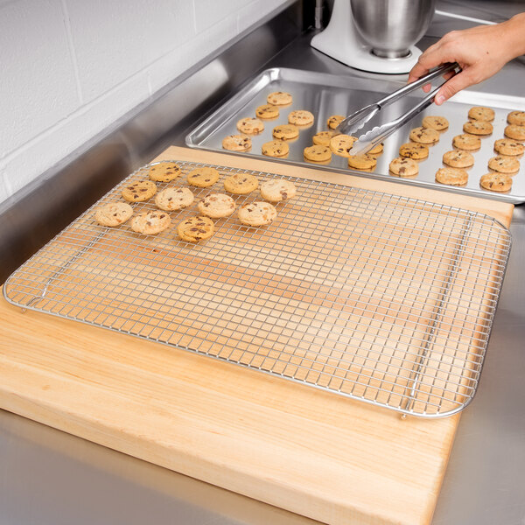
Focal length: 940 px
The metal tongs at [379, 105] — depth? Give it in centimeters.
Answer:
157.6 centimeters.
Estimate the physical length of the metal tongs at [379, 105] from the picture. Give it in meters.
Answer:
0.235 meters.
